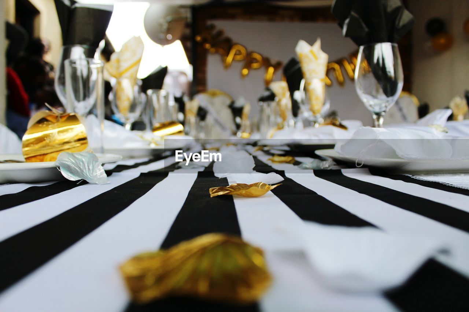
**How wide does the gold and white napkin near x=125, y=71 measure? Round it. Say it as you would aloud.**
Seven centimetres

**Compared to 2 centimetres, is the napkin in glass near x=313, y=72 wider? Return a boolean.**
True

**How far is the napkin in glass near x=313, y=72 located from the gold and white napkin near x=125, y=71? Round it. Say it as you would aloud.**
Forty-five centimetres

